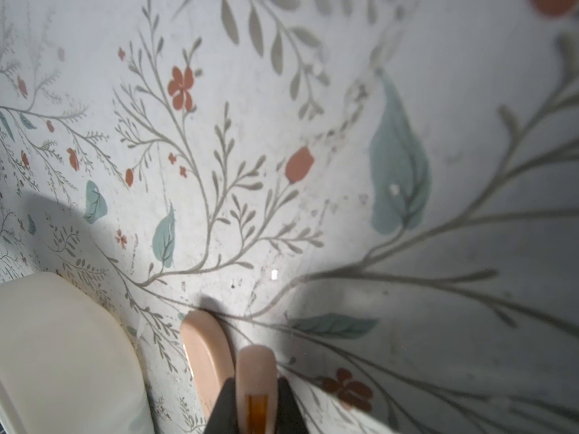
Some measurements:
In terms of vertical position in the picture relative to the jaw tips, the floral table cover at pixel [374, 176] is further up.
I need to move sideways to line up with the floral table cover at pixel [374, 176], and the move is 2.7 cm to the right.
